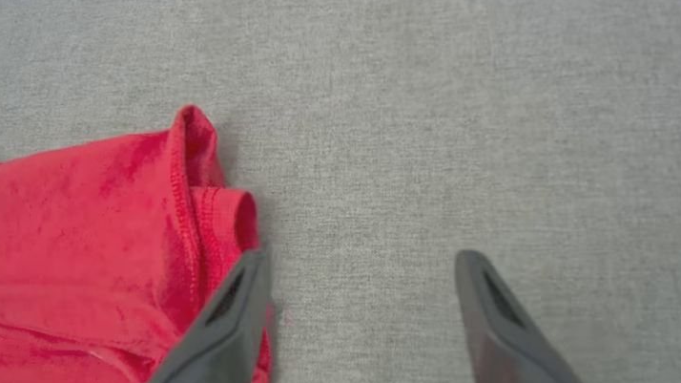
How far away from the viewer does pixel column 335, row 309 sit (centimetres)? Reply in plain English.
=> It's roughly 18.6 centimetres from the lens.
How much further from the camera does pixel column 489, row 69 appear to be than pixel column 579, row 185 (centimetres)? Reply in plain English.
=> by 2.8 centimetres
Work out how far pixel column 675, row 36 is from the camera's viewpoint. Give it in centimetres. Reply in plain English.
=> 20.2 centimetres or so.
